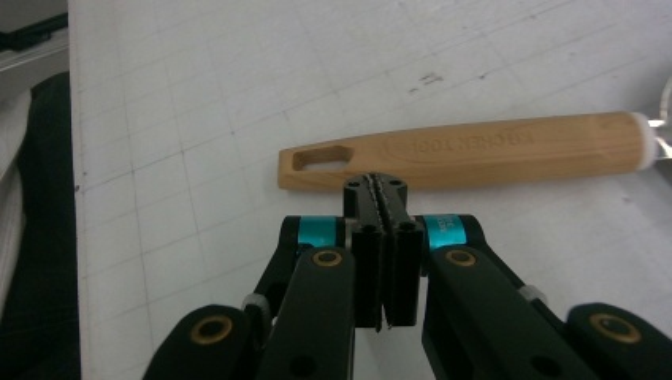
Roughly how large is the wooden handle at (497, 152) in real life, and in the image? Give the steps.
Actual size ≈ 12.0 cm
Edge pixels: (279, 170), (653, 140)
Size in the image = √((653 - 279)² + (170 - 140)²) = 375 px
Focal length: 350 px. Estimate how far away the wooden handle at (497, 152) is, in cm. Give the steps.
Distance from the camera = focal length × actual size / size in the image = 350 × 12.0 / 375 = 11.2 cm
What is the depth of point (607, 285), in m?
0.106
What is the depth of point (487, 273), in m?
0.062
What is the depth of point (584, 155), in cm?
10.7
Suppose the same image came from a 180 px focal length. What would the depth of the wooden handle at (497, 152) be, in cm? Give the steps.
Distance from the camera = focal length × actual size / size in the image = 180 × 12.0 / 375 = 5.8 cm
